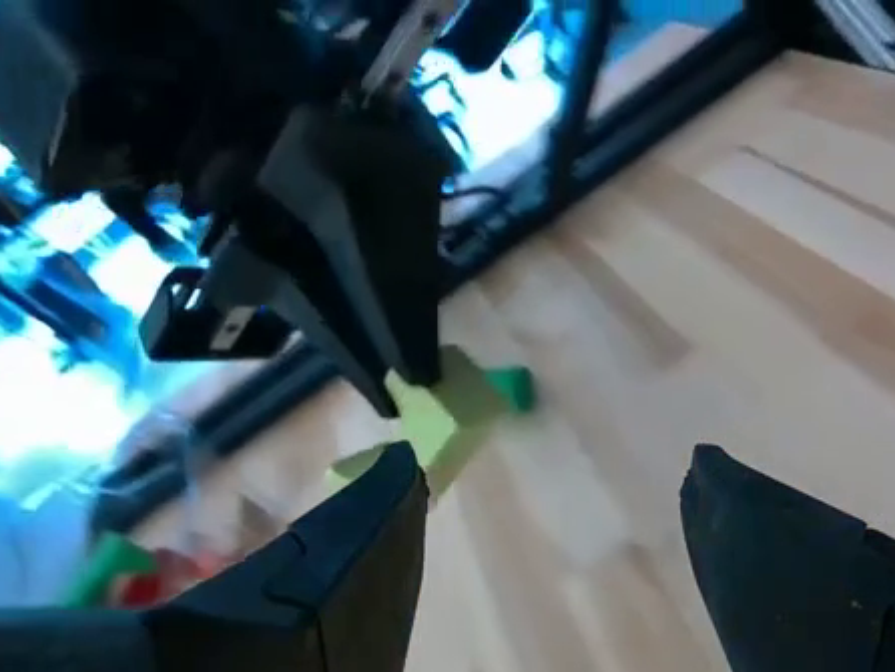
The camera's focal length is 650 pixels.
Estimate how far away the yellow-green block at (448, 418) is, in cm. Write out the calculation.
Physical size ≈ 3.1 cm
Opposite edges: (406, 438), (499, 394)
Apparent size = sqrt((499 - 406)^2 + (438 - 394)^2) = 103 px
Distance from the camera = focal length * physical size / apparent size = 650 * 3.1 / 103 = 19.6 cm
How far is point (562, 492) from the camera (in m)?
0.364
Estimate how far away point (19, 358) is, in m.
3.739
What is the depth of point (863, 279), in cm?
34.7
